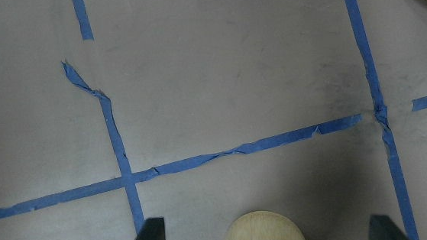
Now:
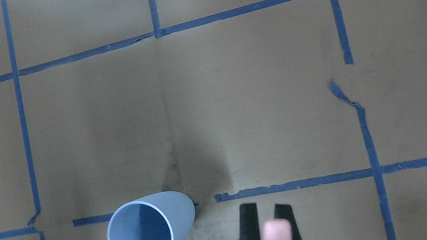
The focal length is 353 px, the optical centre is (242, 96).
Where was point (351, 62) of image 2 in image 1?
[90, 36]
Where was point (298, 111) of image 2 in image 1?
[25, 105]
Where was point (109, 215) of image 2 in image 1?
out of view
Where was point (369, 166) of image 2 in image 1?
[118, 174]
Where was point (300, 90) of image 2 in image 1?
[26, 77]
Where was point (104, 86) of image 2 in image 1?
out of view
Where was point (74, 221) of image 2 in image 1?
out of view
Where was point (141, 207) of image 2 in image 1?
out of view
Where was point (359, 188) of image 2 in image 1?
[108, 203]
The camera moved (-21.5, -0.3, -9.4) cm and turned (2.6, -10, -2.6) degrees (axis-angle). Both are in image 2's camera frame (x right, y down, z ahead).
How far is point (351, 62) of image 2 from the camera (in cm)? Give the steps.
Match in image 1: (90, 36)
Lens distortion: small
With the camera's turn undone = (90, 36) rotated by (-2.6, 10, 2.6) degrees = (162, 50)
Parallax in x = 162 - 351 = -189 px
Pixels from centre = 162 - 242 = -80 px
Depth = (focal length * move right - pixels from centre * move ahead) / parallax = (353 * (-21.5) - (-80) * (-9.4)) / (-189) = (-7589.5 - 752) / (-189) = -8341.5 / (-189) = 44.1 cm
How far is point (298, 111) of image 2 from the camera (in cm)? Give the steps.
Match in image 1: (25, 105)
Lens distortion: small
With the camera's turn undone = (25, 105) rotated by (-2.6, 10, 2.6) degrees = (102, 112)
Parallax in x = 102 - 298 = -196 px
Pixels from centre = 102 - 242 = -140 px
Depth = (focal length * move right - pixels from centre * move ahead) / parallax = (353 * (-21.5) - (-140) * (-9.4)) / (-196) = (-7589.5 - 1316) / (-196) = -8905.5 / (-196) = 45.4 cm
